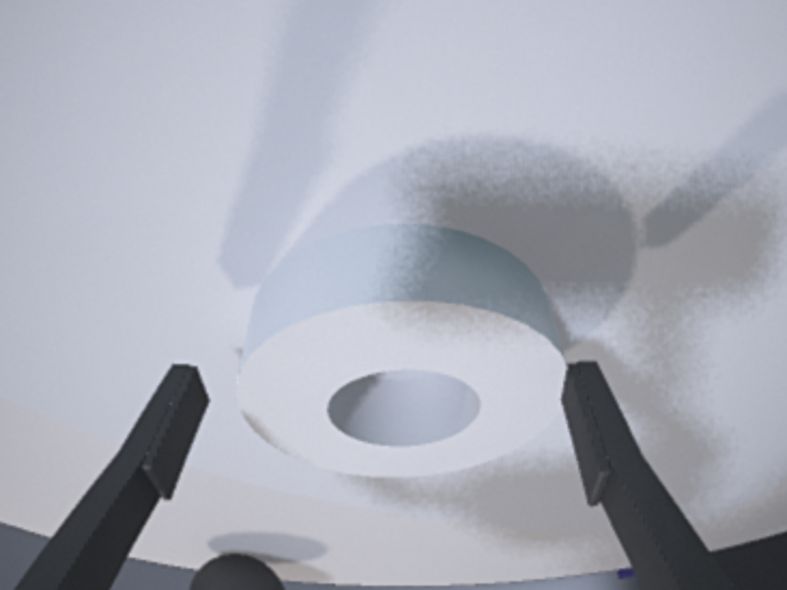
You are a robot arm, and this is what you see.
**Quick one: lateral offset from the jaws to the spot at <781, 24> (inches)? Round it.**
3 in to the right

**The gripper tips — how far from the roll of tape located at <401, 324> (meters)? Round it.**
0.02 m

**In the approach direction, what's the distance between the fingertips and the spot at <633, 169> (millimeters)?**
13 mm

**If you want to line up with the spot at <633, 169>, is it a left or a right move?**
right

